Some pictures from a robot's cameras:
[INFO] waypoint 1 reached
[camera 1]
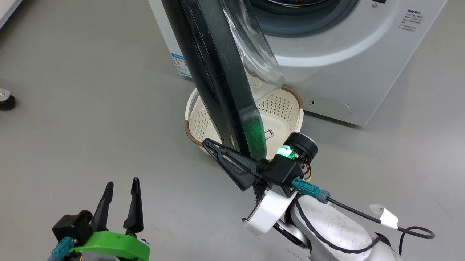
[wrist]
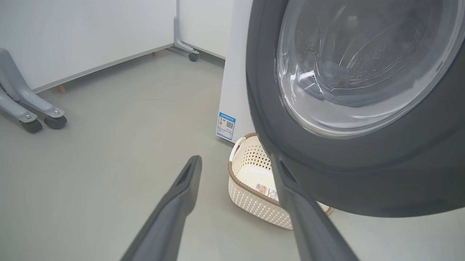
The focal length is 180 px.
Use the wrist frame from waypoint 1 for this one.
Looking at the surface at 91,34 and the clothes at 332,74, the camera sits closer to the clothes at 332,74.
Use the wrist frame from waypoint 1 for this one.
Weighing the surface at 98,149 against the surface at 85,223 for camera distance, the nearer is the surface at 85,223.
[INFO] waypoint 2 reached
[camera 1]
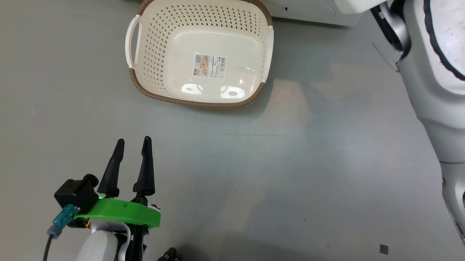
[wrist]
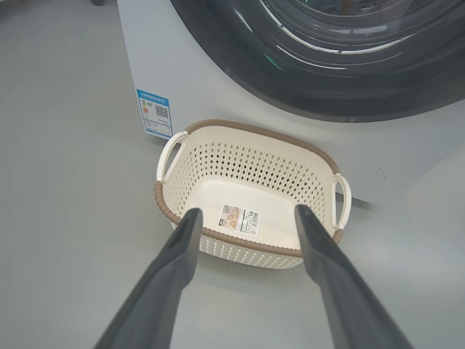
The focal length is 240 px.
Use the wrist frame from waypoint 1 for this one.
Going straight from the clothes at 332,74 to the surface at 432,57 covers 18 cm.
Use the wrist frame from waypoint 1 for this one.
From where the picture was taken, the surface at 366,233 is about 53 cm away.
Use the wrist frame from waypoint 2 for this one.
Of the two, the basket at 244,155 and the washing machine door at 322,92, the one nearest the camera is the washing machine door.
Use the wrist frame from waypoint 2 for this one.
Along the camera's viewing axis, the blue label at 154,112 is 48 cm out.
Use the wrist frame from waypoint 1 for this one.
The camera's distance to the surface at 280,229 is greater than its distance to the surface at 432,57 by 17 cm.
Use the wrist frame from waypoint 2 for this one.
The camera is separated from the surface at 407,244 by 49 cm.
